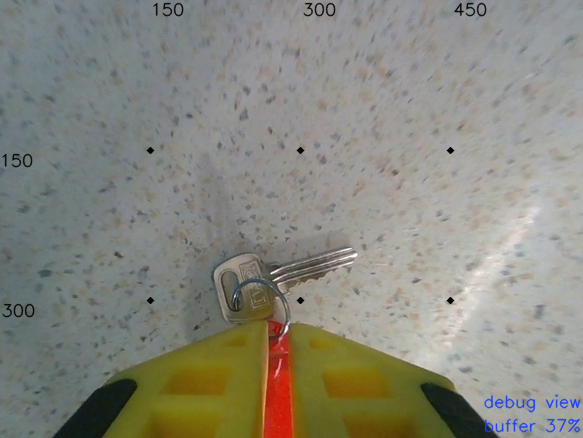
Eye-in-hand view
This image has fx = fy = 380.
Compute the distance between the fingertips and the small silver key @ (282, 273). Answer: 4.7 centimeters.
